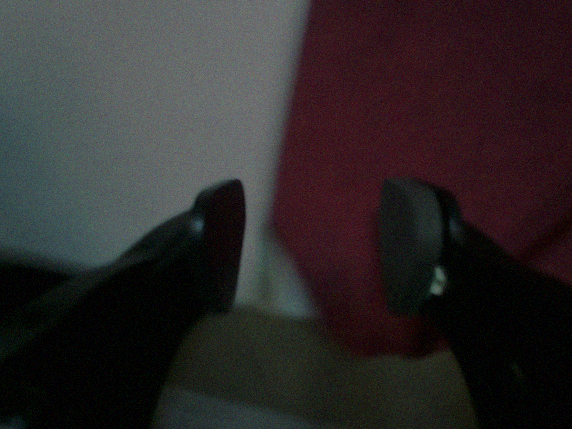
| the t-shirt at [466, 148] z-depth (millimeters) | 143 |
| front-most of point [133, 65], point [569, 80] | point [569, 80] |
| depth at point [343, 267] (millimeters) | 172 |
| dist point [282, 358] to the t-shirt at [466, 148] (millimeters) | 153 |
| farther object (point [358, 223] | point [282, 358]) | point [282, 358] |
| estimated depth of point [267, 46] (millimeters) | 149 |
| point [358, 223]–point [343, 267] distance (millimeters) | 27 |
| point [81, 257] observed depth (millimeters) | 217 |
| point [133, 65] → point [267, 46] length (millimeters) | 72 |
